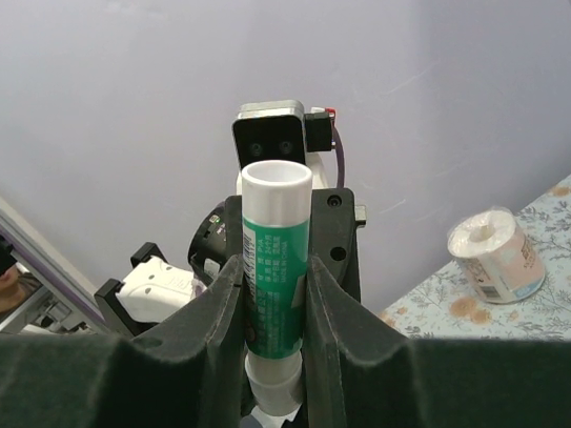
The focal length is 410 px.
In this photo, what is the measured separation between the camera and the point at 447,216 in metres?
0.827

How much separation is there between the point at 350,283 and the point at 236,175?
563mm

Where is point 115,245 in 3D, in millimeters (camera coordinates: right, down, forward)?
(-314, 58, 757)

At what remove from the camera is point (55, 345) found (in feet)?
0.108

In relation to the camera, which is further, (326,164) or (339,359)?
(326,164)

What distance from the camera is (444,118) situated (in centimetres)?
77.3

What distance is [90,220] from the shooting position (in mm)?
738

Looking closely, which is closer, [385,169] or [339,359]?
[339,359]

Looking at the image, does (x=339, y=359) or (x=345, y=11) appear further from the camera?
(x=345, y=11)

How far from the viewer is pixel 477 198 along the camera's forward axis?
825 millimetres

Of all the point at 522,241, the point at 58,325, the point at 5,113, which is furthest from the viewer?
the point at 58,325

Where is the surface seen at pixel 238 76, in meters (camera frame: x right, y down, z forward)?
(-0.081, -0.236, 0.706)

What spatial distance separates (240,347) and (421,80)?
0.738 m

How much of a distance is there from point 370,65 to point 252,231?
2.269ft

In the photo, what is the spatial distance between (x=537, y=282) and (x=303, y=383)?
0.611 metres

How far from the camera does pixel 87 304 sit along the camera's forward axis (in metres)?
0.740

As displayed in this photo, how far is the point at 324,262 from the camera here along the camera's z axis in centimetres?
20.1

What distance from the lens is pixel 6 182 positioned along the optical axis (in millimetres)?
701

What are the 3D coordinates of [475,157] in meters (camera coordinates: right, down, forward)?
(0.369, -0.110, 0.802)

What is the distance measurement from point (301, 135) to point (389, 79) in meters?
0.566

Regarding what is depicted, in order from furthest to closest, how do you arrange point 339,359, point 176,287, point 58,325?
1. point 58,325
2. point 176,287
3. point 339,359

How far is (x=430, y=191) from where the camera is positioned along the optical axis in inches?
31.84

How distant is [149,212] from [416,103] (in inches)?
20.79
